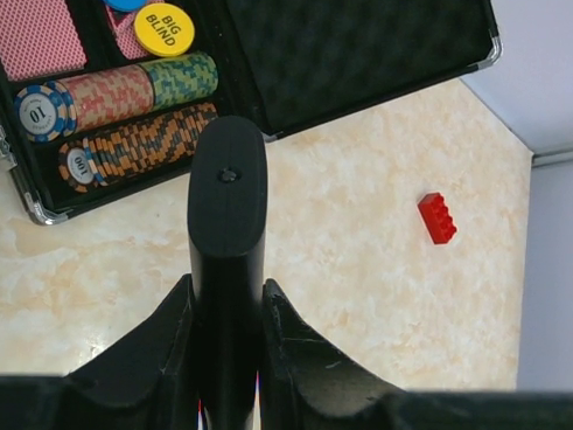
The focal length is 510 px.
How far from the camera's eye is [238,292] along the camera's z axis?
10.0 cm

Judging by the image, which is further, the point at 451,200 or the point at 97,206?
the point at 451,200

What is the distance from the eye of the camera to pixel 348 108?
0.441m

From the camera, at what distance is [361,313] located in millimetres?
600

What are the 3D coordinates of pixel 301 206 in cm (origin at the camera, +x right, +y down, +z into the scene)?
(1.5, -0.9, 55.3)

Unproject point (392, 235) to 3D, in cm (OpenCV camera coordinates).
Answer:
(13.3, 2.6, 66.1)

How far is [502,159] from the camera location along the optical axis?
899 mm

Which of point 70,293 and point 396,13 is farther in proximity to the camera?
point 396,13

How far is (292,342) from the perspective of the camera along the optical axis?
9.9 cm

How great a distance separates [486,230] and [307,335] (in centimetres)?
79.0

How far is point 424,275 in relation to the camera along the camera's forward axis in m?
0.698

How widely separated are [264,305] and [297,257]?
0.417 meters

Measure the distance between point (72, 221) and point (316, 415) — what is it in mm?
360

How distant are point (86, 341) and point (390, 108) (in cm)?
49.0

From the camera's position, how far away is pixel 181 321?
4.25 inches

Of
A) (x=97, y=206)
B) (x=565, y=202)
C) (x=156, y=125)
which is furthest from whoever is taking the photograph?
(x=565, y=202)

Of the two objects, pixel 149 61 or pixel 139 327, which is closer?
pixel 139 327

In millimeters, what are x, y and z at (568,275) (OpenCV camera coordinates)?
(483, 105, 924)

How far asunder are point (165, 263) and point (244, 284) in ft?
1.134

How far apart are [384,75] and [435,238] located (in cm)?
35.0

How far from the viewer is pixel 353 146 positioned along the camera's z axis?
0.627 metres

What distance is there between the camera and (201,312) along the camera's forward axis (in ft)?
0.343

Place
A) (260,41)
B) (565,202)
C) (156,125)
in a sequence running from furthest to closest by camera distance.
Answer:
(565,202) → (260,41) → (156,125)
